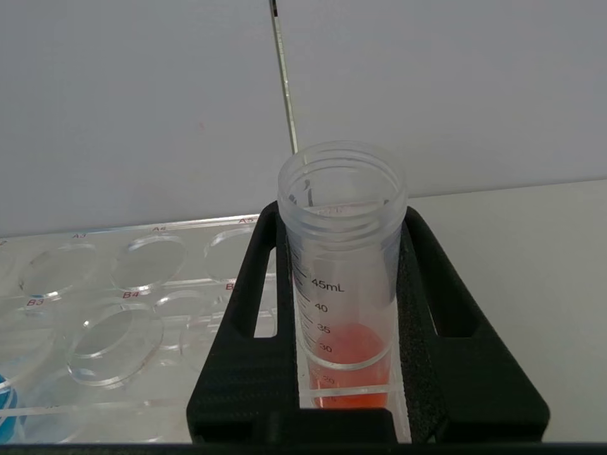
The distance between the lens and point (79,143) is 27.1 cm.
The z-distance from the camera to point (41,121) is 26.1 cm.
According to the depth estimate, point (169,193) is 29.6 cm from the camera.
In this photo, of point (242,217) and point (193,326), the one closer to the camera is point (193,326).
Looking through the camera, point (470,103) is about 25.3 cm away.
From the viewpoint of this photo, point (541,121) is 26.0 cm away.
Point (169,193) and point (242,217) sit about 5.5 cm from each other.
